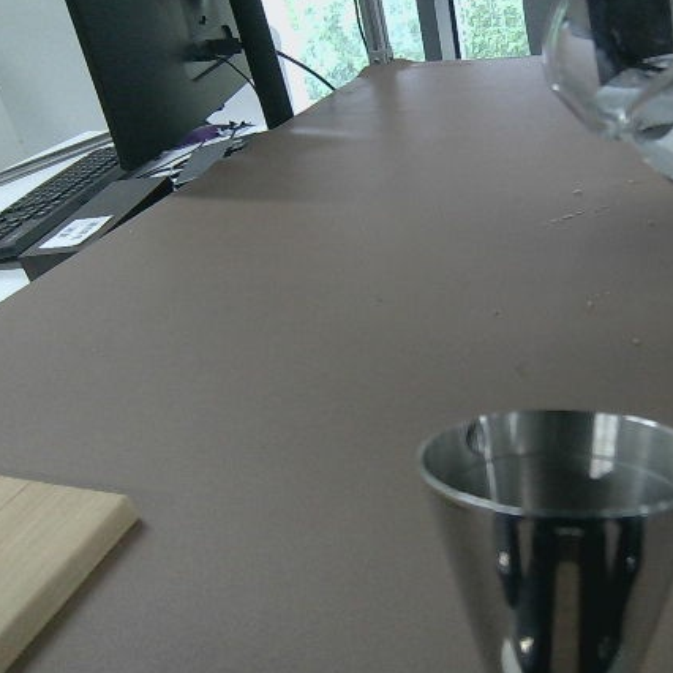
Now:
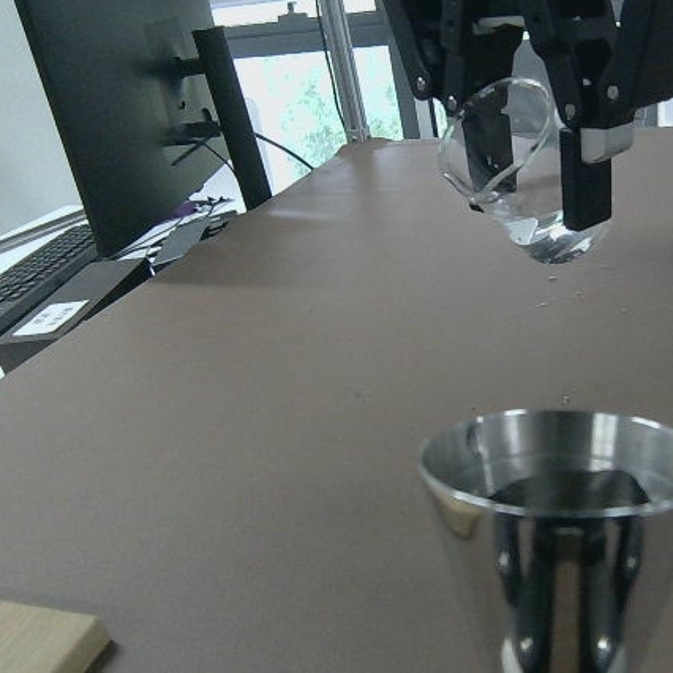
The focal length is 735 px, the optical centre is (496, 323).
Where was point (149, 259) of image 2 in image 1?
[171, 179]
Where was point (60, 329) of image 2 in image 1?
[85, 241]
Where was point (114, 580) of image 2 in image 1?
[140, 466]
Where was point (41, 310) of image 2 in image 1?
[67, 225]
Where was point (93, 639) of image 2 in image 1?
[121, 516]
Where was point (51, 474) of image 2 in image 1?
[78, 372]
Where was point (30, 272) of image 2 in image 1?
[55, 192]
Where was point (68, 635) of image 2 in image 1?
[96, 513]
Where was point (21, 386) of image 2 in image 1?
[48, 292]
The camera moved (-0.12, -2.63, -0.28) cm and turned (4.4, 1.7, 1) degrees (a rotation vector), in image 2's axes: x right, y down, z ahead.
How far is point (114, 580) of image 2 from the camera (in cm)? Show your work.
In image 1: (140, 466)
Lens distortion: small
With the camera's turn undone = (140, 466) rotated by (-4.4, -1.7, -1) degrees = (109, 535)
Disparity in y = 535 - 580 = -45 px
Pixels from centre = 535 - 323 = 212 px
Depth = (focal length × move down - pixels from centre × move ahead) / disparity = (735 × (-2.63) - 212 × (-0.28)) / (-45) = (-1933.05 - (-59.36)) / (-45) = -1873.69 / (-45) = 41.6 cm
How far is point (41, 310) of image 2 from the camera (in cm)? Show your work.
In image 1: (67, 225)
Lens distortion: small
With the camera's turn undone = (67, 225) rotated by (-4.4, -1.7, -1) degrees = (39, 288)
Disparity in y = 288 - 310 = -22 px
Pixels from centre = 288 - 323 = -35 px
Depth = (focal length × move down - pixels from centre × move ahead) / disparity = (735 × (-2.63) - (-35) × (-0.28)) / (-22) = (-1933.05 - 9.8) / (-22) = -1942.85 / (-22) = 88.3 cm
